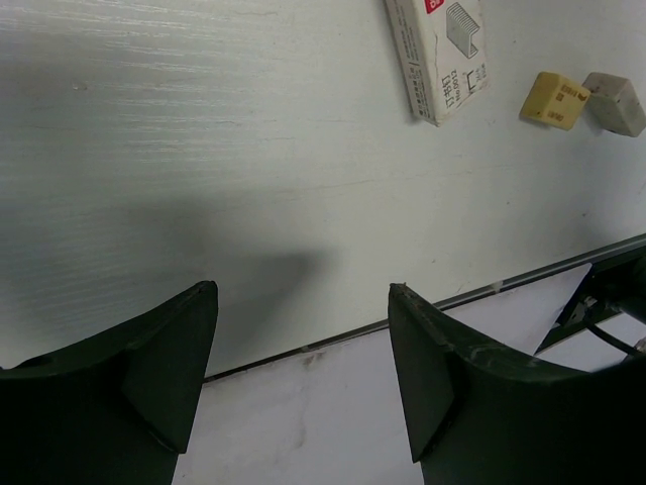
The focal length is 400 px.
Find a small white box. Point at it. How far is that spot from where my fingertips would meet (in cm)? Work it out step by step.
Where the fingertips would meet: at (301, 291), depth: about 14.9 cm
Small white box: at (438, 32), depth: about 13.7 cm
Ahead = object depth - fingertip depth = 13.7 - 14.9 = -1.2 cm
Right of the fingertips: about 4.8 cm
Down from the fingertips: about -9.1 cm
Distance = sqrt(ahead^2 + right^2 + down^2) = sqrt((-1.2)^2 + 4.8^2 + (-9.1)^2) = 10.4 cm
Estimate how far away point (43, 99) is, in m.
0.105
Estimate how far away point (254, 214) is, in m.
0.156
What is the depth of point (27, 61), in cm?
9.9
